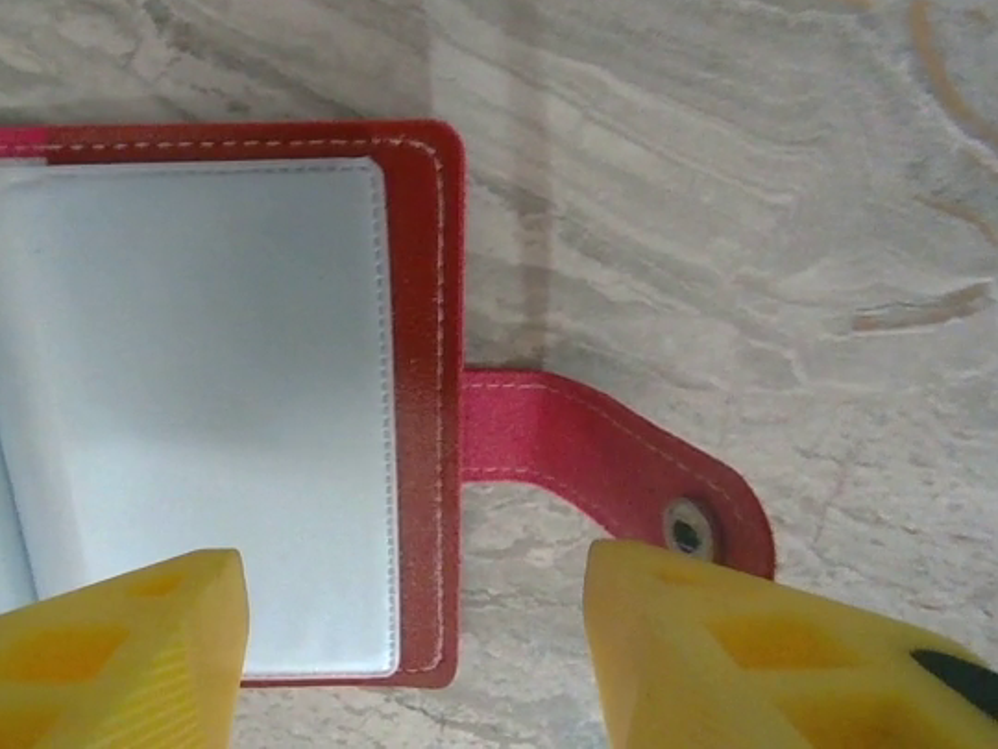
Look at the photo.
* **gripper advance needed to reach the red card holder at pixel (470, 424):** 33 mm.
